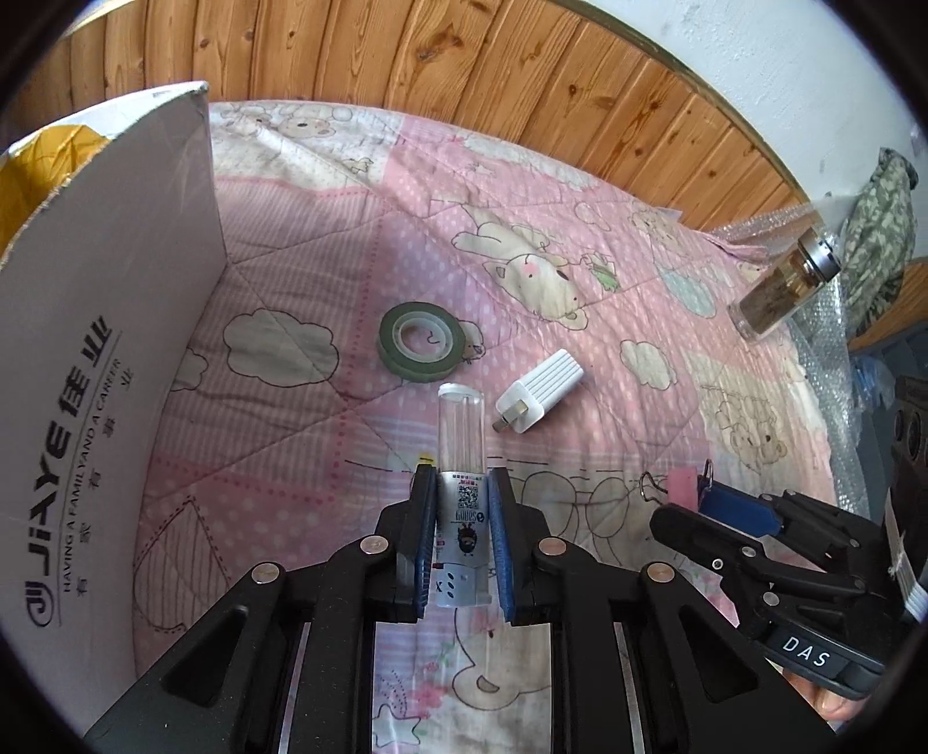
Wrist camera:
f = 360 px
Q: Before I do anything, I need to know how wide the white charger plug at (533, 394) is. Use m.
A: about 0.021m
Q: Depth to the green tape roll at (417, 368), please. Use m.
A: about 0.182m
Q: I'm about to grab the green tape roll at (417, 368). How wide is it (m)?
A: about 0.047m
